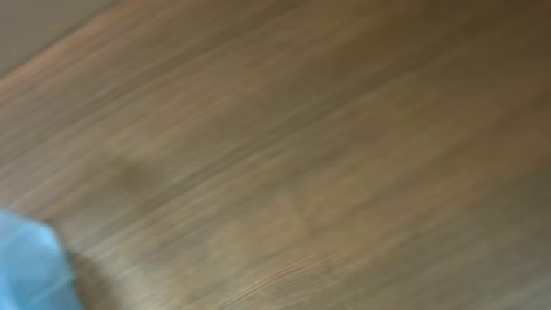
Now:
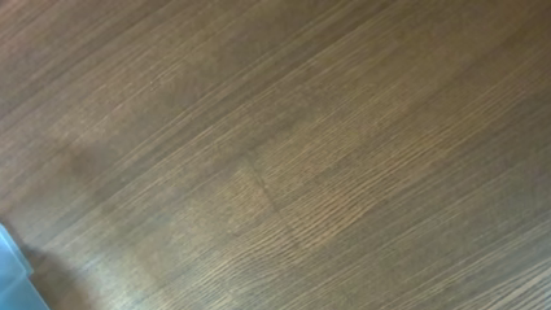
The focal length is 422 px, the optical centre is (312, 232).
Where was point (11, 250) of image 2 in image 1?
[56, 253]
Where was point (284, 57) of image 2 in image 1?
[331, 97]
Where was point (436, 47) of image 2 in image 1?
[471, 100]
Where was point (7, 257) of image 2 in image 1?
[50, 259]
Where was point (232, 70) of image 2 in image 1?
[282, 105]
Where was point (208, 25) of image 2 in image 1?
[263, 63]
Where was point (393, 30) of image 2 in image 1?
[433, 82]
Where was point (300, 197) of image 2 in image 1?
[336, 225]
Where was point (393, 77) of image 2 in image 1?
[431, 123]
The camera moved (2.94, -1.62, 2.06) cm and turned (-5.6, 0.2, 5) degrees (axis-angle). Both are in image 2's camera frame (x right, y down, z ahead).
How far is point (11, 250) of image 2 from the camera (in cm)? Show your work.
Match in image 1: (56, 253)
Lens distortion: small
Corrected for the turn = (56, 253) rotated by (5.6, -0.2, -5) degrees = (56, 234)
Parallax in x = 56 - 11 = 45 px
Pixels from centre = 56 - 312 = -256 px
Depth = (focal length · move right - pixels from centre · move ahead) / parallax = (422 · 2.94 - (-256) · 2.06) / 45 = (1240.68 - (-527.36)) / 45 = 1768.04 / 45 = 39.3 cm
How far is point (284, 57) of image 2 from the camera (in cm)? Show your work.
Match in image 1: (331, 97)
Lens distortion: small
Corrected for the turn = (331, 97) rotated by (5.6, -0.2, -5) degrees = (316, 49)
Parallax in x = 316 - 284 = 32 px
Pixels from centre = 316 - 312 = 4 px
Depth = (focal length · move right - pixels from centre · move ahead) / parallax = (422 · 2.94 - 4 · 2.06) / 32 = (1240.68 - 8.24) / 32 = 1232.44 / 32 = 38.5 cm
